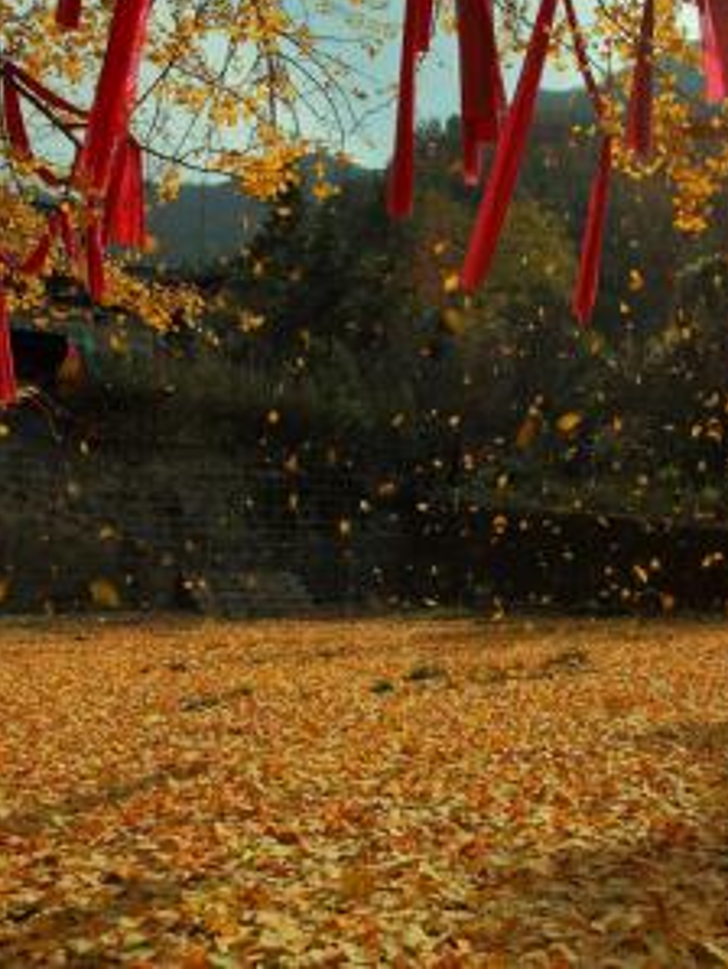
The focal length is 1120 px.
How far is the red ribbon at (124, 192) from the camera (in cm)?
224.2
